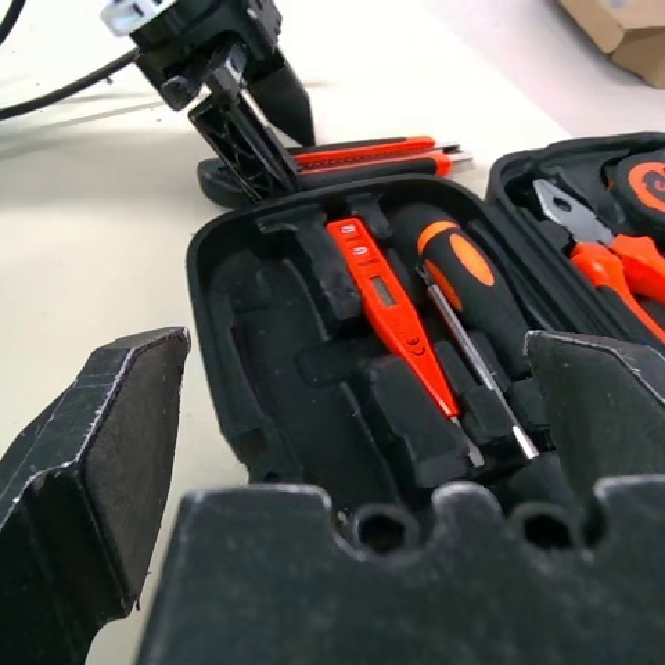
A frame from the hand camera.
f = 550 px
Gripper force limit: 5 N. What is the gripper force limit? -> The gripper force limit is 5 N.
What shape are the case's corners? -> The case's corners are rounded.
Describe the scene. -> An open black tool case lies on a pale surface with several orange and black hand tools in and around it. Dark gripper parts fill the bottom of the view, and another black gripper reaches in from the top left. A piece of cardboard is visible in the top right corner.
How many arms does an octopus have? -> An octopus has eight arms.
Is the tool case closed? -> No, it's open.
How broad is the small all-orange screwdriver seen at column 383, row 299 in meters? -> roughly 0.019 meters
